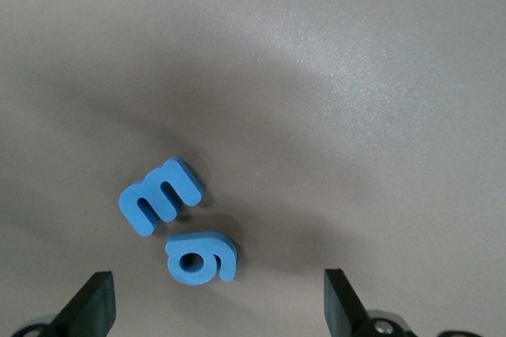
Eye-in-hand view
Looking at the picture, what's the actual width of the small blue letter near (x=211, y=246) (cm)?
The small blue letter near (x=211, y=246): about 3.3 cm.
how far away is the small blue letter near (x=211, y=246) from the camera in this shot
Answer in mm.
About 166 mm from the camera.
